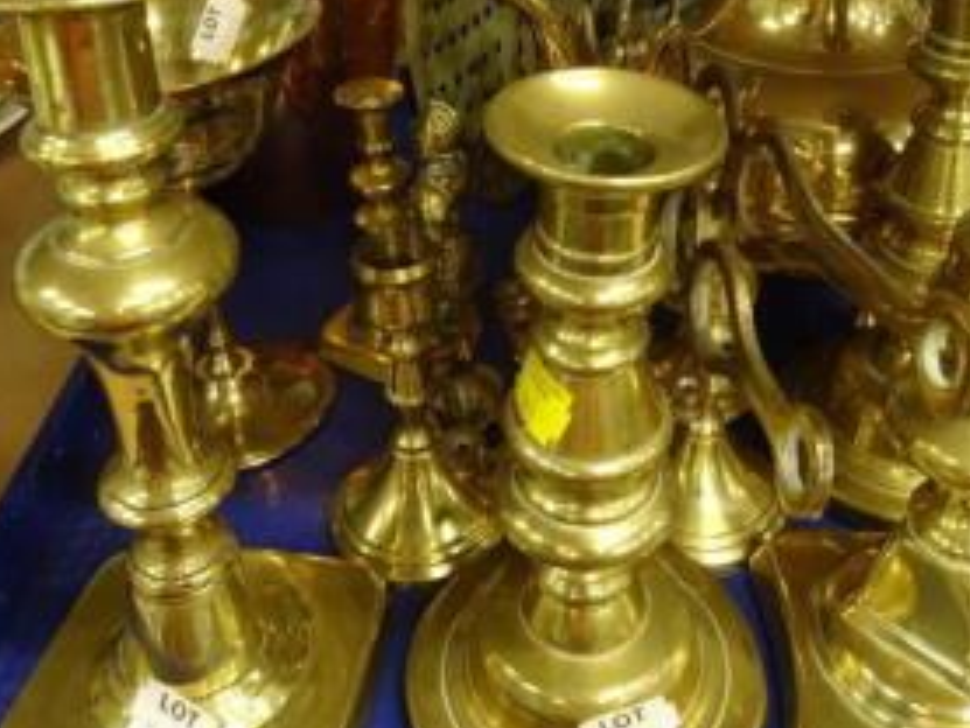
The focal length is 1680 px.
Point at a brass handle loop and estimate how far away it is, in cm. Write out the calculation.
Pixel: (754, 376)
Opposite edges: (698, 250), (821, 512)
Size in the image = √((821 − 698)² + (512 − 250)²) = 289 px
Real size ≈ 6.9 cm
Distance = focal length × real size ÷ size in the image = 1680 × 6.9 ÷ 289 = 40.1 cm
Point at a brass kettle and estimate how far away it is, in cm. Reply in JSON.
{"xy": [793, 15], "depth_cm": 49.1}
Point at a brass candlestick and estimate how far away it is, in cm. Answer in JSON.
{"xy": [169, 463], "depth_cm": 40.5}
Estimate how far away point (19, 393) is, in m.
0.576
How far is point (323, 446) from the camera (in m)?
0.552
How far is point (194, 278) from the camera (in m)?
0.377
